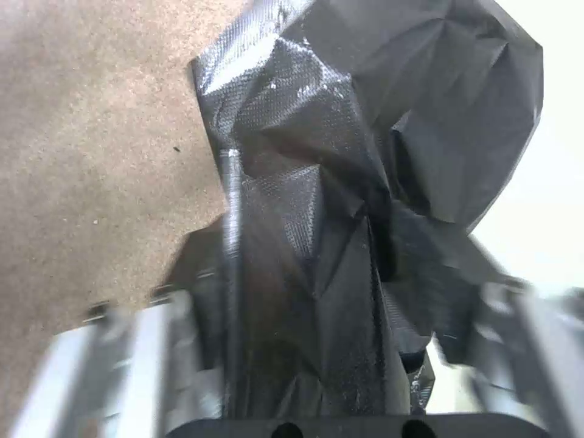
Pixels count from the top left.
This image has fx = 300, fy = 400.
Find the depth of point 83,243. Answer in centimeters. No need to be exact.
41 centimeters.

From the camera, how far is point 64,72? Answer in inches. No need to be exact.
19 inches.

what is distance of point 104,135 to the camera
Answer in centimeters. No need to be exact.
46 centimeters.

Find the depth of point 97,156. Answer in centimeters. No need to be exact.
45 centimeters.

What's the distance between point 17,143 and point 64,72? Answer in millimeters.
113 millimeters.

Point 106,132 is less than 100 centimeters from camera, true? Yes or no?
Yes.

